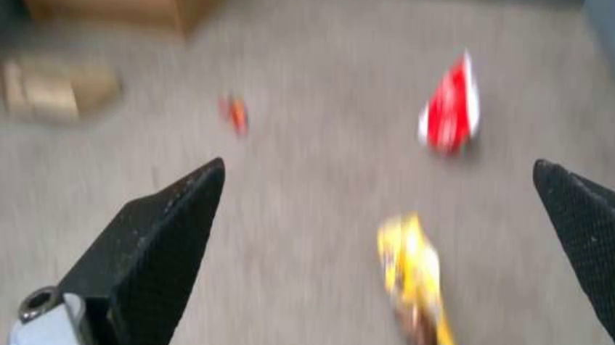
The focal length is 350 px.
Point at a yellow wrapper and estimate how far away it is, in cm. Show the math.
Pixel: (421, 302)
Edges: (397, 314), (443, 303)
Size in pixels = sqrt((443 - 397)**2 + (314 - 303)**2) = 47 px
Physical size ~ 5.5 cm
Distance = focal length * physical size / size in pixels = 350 * 5.5 / 47 = 41.0 cm
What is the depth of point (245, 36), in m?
0.837
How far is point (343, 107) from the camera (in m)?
0.672
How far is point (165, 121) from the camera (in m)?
0.652
